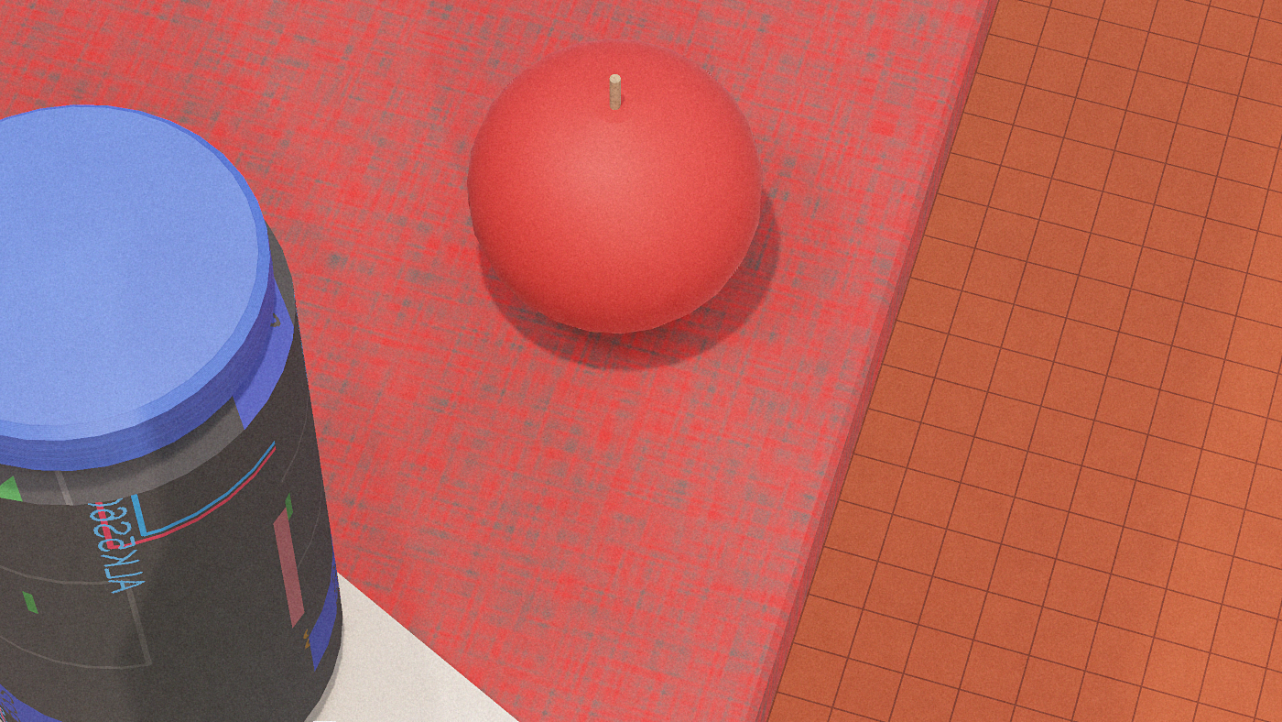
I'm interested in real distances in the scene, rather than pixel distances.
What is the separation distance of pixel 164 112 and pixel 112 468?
23.1 centimetres

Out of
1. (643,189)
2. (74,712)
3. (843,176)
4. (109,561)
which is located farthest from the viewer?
(843,176)

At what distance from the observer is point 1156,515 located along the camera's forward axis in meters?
1.47

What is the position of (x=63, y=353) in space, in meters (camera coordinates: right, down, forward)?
(-0.105, -0.001, 0.593)

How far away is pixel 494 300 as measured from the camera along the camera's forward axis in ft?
2.57

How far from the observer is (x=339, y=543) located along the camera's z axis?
0.75m

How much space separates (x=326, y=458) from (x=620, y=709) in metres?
0.10

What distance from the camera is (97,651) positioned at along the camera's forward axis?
650mm

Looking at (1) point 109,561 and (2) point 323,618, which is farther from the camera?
(2) point 323,618

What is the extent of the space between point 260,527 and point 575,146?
138 millimetres

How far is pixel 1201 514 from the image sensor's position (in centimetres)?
146.8

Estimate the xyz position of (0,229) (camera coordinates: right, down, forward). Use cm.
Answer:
(-12.0, -2.5, 60.7)

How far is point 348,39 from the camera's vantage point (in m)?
0.83

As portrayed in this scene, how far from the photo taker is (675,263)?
73.8 centimetres

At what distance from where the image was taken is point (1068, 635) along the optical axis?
143.6 cm

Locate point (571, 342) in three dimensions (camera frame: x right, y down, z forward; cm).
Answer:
(-1.7, -0.4, 77.8)

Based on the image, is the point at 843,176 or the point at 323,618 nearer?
the point at 323,618

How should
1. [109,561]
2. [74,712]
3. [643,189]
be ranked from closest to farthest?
1. [109,561]
2. [74,712]
3. [643,189]

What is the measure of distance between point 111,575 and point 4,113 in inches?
8.79

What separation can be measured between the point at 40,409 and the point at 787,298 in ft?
0.81

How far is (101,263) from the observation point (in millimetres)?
603

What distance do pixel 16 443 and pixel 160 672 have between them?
89 mm

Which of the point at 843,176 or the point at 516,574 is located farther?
the point at 843,176
